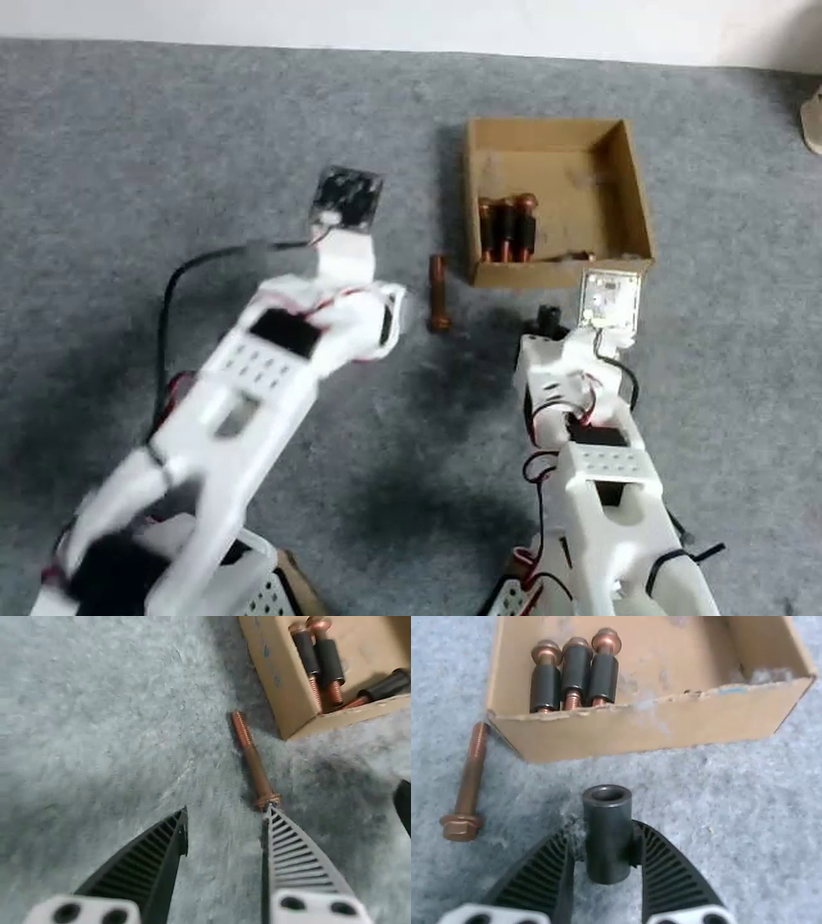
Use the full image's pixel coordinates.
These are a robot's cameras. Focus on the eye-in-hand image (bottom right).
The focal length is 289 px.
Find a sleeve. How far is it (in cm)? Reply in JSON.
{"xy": [607, 809], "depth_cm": 10.1}
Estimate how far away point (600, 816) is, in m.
0.102
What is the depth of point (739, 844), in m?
0.151
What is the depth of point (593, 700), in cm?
18.4
